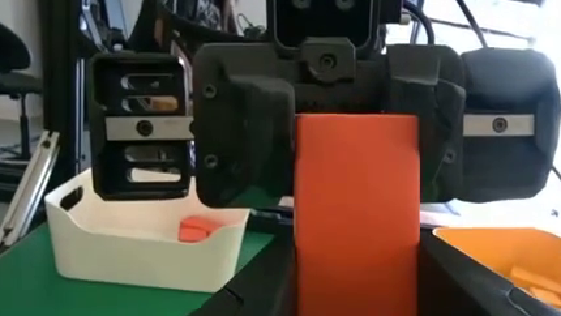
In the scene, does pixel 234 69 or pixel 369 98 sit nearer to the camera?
pixel 234 69

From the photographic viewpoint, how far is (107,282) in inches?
17.36

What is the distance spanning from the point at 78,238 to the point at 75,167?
7.31 inches

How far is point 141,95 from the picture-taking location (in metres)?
0.178

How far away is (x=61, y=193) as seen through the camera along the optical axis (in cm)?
44.8

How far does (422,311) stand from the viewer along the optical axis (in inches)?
3.50

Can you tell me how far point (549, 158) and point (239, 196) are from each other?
0.124 meters

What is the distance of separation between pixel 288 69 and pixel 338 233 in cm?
9.0

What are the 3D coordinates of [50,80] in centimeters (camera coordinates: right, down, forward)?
(-27.8, -9.4, 55.0)

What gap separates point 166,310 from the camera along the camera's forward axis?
0.407 meters

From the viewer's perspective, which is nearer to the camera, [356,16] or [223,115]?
[223,115]

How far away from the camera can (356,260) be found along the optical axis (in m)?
0.093

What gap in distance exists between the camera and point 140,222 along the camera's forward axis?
1.756ft

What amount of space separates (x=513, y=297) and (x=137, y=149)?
5.91 inches

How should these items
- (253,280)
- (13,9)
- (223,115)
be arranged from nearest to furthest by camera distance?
(253,280) → (223,115) → (13,9)

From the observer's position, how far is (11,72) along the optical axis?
271.1 centimetres

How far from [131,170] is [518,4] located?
444.8 centimetres

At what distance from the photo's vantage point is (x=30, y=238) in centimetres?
51.4

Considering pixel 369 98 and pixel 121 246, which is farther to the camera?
pixel 121 246

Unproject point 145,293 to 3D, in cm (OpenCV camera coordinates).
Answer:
(-13.4, 13.5, 43.0)

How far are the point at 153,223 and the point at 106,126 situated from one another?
0.388 metres

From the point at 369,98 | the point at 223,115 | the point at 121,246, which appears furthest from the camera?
the point at 121,246

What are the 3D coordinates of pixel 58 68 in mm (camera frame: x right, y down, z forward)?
(-267, -107, 546)
